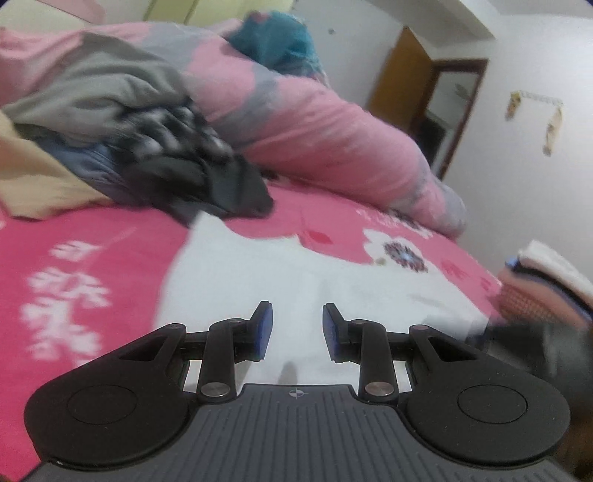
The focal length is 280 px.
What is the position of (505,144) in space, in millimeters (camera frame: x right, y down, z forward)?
(1453, -700, 1444)

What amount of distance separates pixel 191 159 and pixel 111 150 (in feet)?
0.43

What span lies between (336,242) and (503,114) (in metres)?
1.97

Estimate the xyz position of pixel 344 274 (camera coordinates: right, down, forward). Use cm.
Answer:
(6.2, 3.9, 36.1)

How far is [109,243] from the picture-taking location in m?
0.23

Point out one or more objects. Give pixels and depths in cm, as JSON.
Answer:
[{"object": "plain white cloth garment", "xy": [296, 282], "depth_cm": 29.3}, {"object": "hot-pink bed sheet", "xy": [92, 238], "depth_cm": 22.5}, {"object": "door", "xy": [404, 82], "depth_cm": 212.9}]

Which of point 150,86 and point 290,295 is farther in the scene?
point 150,86

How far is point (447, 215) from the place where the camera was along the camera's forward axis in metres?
1.03

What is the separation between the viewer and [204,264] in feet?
0.80

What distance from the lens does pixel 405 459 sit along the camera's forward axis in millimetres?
38

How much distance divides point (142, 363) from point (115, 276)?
0.17 metres

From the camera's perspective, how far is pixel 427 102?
2.41 m

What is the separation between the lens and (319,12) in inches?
72.55

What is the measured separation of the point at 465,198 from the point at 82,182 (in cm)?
214.5

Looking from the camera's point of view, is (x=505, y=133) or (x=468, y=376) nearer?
(x=468, y=376)

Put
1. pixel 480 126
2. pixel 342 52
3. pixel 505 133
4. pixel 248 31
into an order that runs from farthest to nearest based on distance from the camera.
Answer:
pixel 342 52 → pixel 480 126 → pixel 505 133 → pixel 248 31

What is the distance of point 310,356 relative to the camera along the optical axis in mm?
192

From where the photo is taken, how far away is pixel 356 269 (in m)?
0.39
